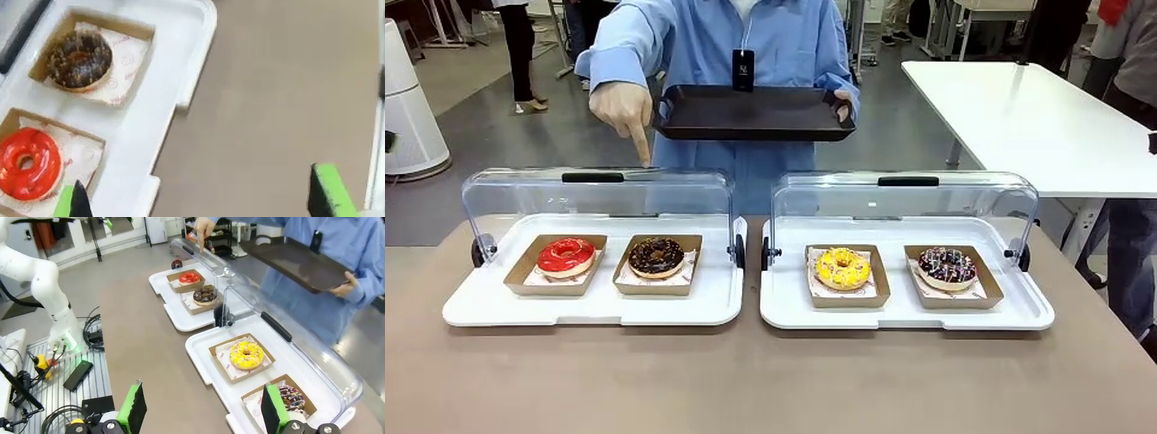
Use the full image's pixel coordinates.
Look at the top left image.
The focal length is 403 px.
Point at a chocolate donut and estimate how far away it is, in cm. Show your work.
Position in the image: (79, 56)
Endpoints: (50, 78), (106, 41)
Size in the image = √((106 − 50)² + (78 − 41)²) = 67 px
True size ≈ 9.2 cm
Distance = focal length × true size ÷ size in the image = 403 × 9.2 ÷ 67 = 55.3 cm
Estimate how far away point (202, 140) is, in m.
0.499
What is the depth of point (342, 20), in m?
0.584
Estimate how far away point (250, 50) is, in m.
0.566
